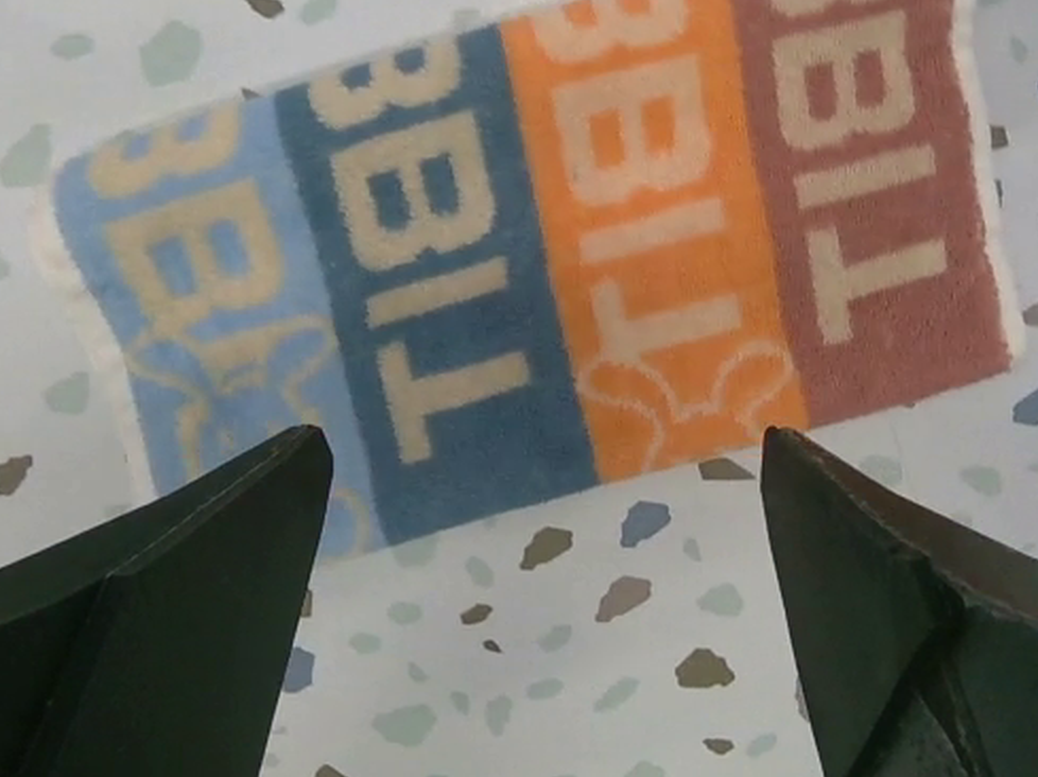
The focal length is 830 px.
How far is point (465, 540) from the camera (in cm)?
26.1
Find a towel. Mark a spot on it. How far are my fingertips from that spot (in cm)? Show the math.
Where the fingertips would meet: at (540, 445), depth ≈ 14.8 cm
Towel: at (569, 247), depth ≈ 23.0 cm
Forward = object depth - fingertip depth = 23.0 - 14.8 = 8.2 cm
Right of the fingertips ≈ 0.4 cm
Down from the fingertips ≈ -4.1 cm
Distance = sqrt(forward^2 + right^2 + down^2) = sqrt(8.2^2 + 0.4^2 + (-4.1)^2) = 9.2 cm
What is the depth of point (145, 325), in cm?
23.4
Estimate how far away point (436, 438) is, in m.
0.23
